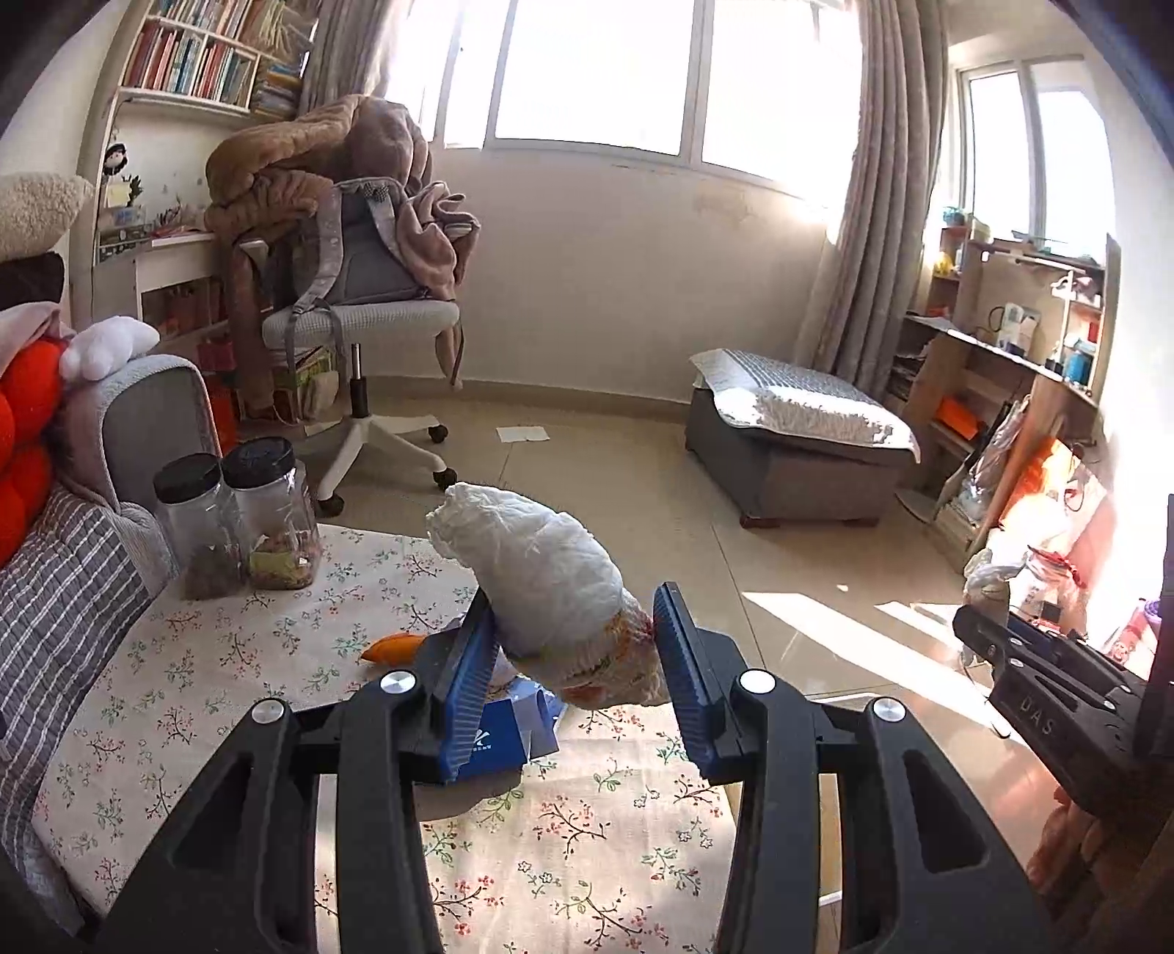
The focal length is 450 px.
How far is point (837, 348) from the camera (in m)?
1.510
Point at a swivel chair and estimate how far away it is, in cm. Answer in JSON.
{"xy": [360, 323], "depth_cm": 84.6}
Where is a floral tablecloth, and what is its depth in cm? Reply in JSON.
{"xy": [221, 661], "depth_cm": 33.8}
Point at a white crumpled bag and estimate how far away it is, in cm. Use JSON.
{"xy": [536, 573], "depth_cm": 10.3}
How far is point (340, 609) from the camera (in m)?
0.441
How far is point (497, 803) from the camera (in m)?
0.284
